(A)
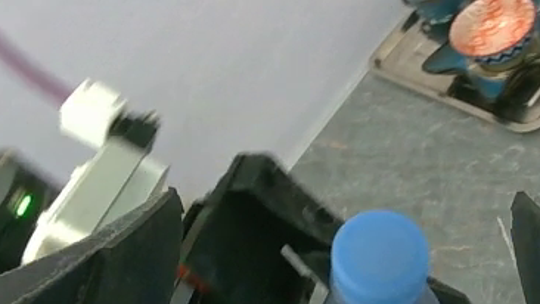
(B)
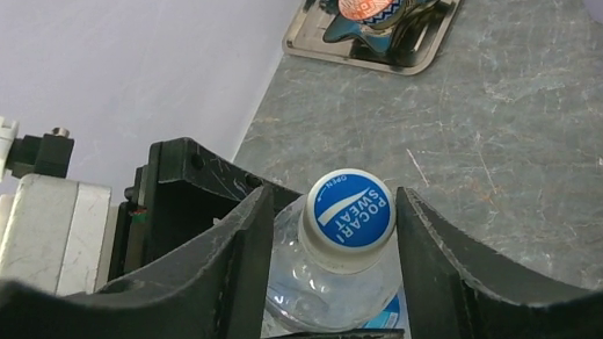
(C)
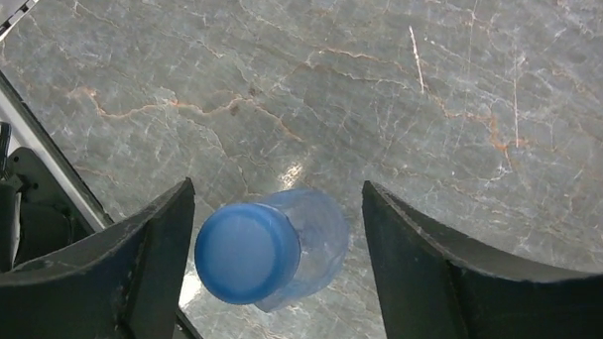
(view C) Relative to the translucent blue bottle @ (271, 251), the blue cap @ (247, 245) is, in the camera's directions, 0.8 cm left, 0.1 cm up and 0.2 cm forward.
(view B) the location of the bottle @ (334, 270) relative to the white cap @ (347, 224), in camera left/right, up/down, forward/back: 0.4 cm left, 1.8 cm down and 1.0 cm forward
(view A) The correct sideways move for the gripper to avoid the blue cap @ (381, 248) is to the left.
